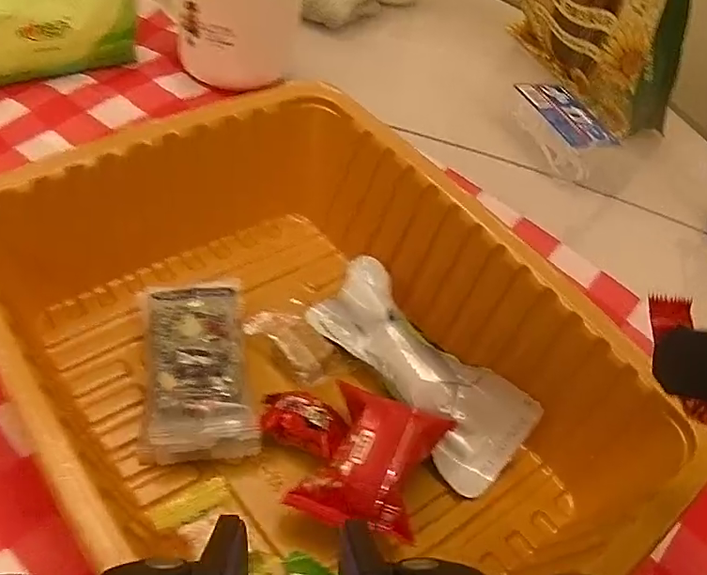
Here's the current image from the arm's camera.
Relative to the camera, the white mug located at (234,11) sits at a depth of 41.6 cm.
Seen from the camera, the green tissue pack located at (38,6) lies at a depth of 40.2 cm.
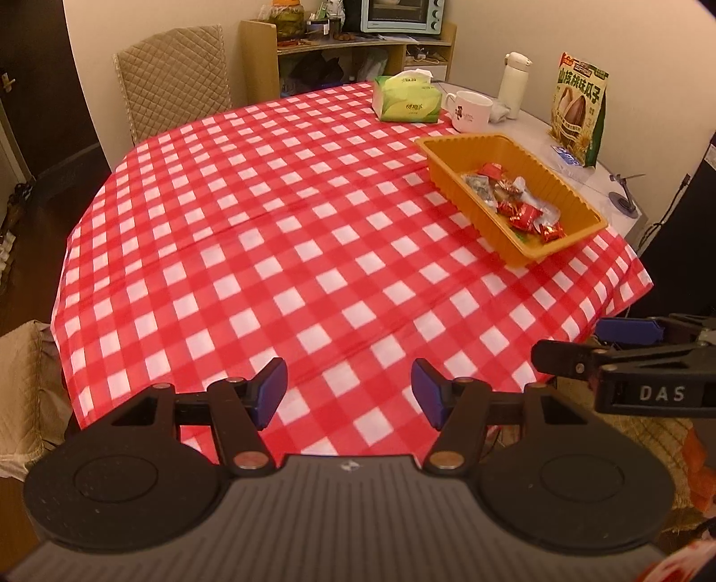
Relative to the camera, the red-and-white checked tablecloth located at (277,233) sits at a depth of 43.1 cm.
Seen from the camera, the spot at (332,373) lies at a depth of 31.5 cm.
